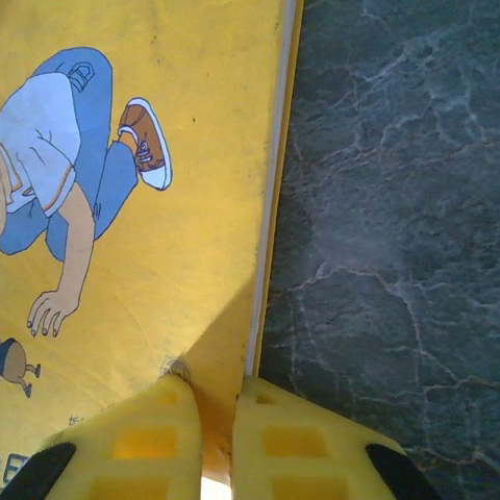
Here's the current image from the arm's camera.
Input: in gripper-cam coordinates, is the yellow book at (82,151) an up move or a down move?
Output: up
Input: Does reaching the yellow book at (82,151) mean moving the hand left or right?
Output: left
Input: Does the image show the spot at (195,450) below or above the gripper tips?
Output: below
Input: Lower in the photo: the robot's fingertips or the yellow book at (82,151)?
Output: the robot's fingertips
